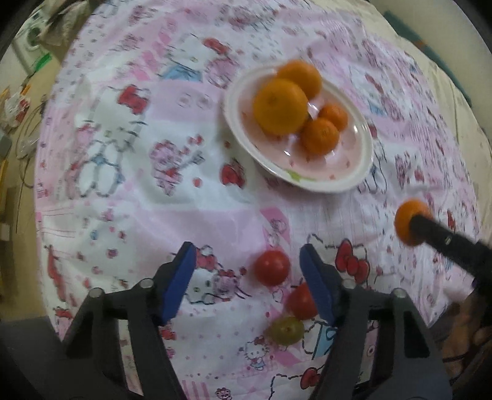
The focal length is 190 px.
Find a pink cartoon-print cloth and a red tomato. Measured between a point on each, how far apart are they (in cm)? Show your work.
Pink cartoon-print cloth: pixel (153, 199), depth ≈ 15.3 cm
Red tomato: pixel (272, 266), depth ≈ 15.1 cm
Offset in the image plane ≈ 11.8 cm
Depth offset = 15.3 − 15.1 = 0.2 cm
Straight-line distance = √(offset in the image plane² + depth offset²) = √(11.8² + 0.2²) = 11.8 cm
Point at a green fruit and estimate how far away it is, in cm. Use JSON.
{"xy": [286, 329], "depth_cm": 13.0}
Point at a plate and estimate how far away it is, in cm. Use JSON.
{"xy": [338, 181], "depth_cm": 18.9}
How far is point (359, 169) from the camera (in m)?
0.20
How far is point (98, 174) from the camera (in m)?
0.14
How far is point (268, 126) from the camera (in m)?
0.19
